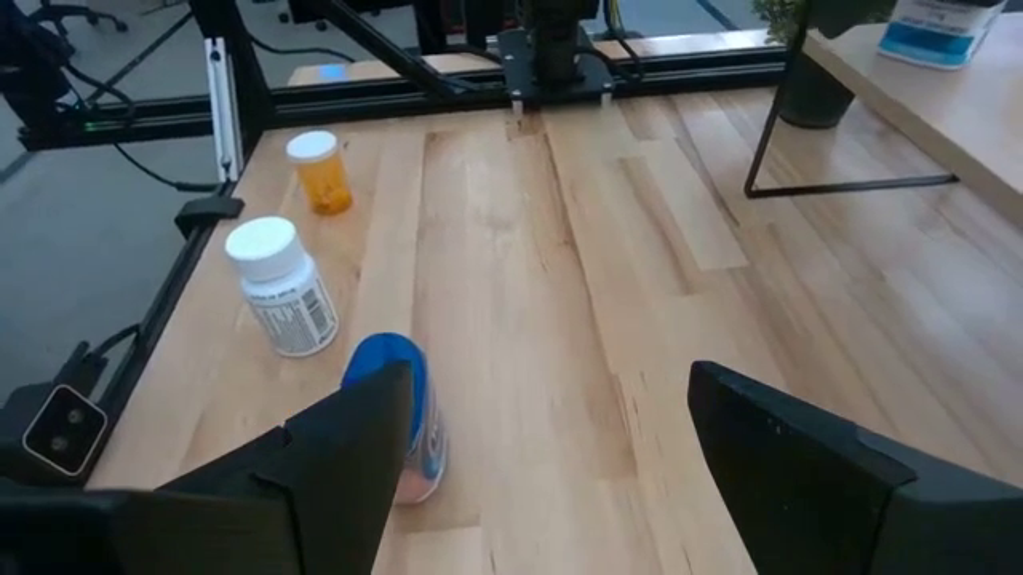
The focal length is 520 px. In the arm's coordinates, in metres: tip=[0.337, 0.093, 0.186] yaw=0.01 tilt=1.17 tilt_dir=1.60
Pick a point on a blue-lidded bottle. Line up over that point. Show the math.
Blue-lidded bottle: pixel (386, 348)
Going straight down, the gripper lands: below the image
Error right in the image ≈ -0.080 m
Error up in the image ≈ 0.104 m
Image right, in the arm's axes = (cos(yaw), sin(yaw)) = (cos(0.01), sin(0.01)) = (1.000, 0.010)
Image up, in the arm's axes = (-sin(yaw), cos(yaw)) = (-0.010, 1.000)
Move = error right × image right + error up × image up = -0.080 × (1.000, 0.010) + 0.104 × (-0.010, 1.000) = (-0.081, 0.103) m
New position = tip + move = (0.337, 0.093) + (-0.081, 0.103) = (0.256, 0.196) m
Distance to move = √((-0.081)² + 0.103²) = 0.131 m
Lined up before moving (within 0.02 m)? 0.131 ≥ 0.02, so no
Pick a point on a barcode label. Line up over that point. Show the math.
Barcode label: pixel (310, 301)
Going straight down, the gripper lands: below the image
Error right in the image ≈ -0.153 m
Error up in the image ≈ 0.182 m
Image right, in the arm's axes = (cos(yaw), sin(yaw)) = (cos(0.01), sin(0.01)) = (1.000, 0.010)
Image up, in the arm's axes = (-sin(yaw), cos(yaw)) = (-0.010, 1.000)
Move = error right × image right + error up × image up = -0.153 × (1.000, 0.010) + 0.182 × (-0.010, 1.000) = (-0.155, 0.180) m
New position = tip + move = (0.337, 0.093) + (-0.155, 0.180) = (0.182, 0.273) m
Distance to move = √((-0.155)² + 0.180²) = 0.238 m
Lined up before moving (within 0.02 m)? 0.238 ≥ 0.02, so no
